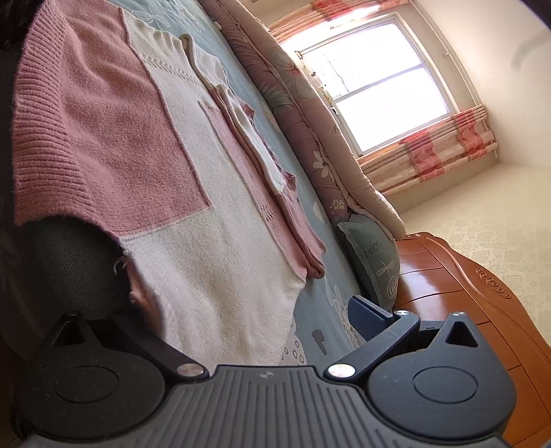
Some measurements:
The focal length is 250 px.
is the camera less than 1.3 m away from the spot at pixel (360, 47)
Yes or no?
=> no
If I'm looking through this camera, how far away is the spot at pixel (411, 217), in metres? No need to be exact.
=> 2.28 m
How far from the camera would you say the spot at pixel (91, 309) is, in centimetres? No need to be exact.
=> 10 cm
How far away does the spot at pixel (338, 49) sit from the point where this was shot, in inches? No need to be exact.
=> 87 in
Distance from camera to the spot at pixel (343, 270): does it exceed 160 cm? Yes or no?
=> no
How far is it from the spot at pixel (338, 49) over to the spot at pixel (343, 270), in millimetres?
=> 2661 mm
